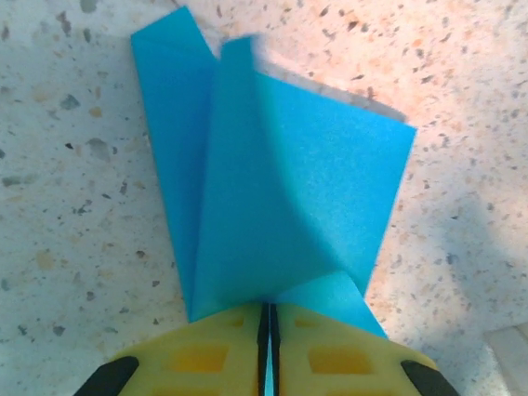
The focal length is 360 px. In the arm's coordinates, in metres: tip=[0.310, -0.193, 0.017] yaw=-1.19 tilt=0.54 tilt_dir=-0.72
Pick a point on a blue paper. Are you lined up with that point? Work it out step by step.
Blue paper: pixel (280, 174)
Where the gripper would land: (256, 305)
Offset right in the picture ≈ 0.003 m
Offset up in the picture ≈ 0.038 m
Picture right, in the arm's axes = (cos(yaw), sin(yaw)) = (cos(-1.19), sin(-1.19)) = (0.372, -0.928)
Picture up, in the arm's axes = (-sin(yaw), cos(yaw)) = (0.928, 0.372)
Move = offset right · picture right + offset up · picture up = 0.003 · (0.372, -0.928) + 0.038 · (0.928, 0.372) = (0.036, 0.011) m
Target = tip + move = (0.310, -0.193) + (0.036, 0.011) = (0.346, -0.182) m
Distance to move = √(0.036² + 0.011²) = 0.038 m
Lined up (within 0.02 m)? 0.038 ≥ 0.02, so no
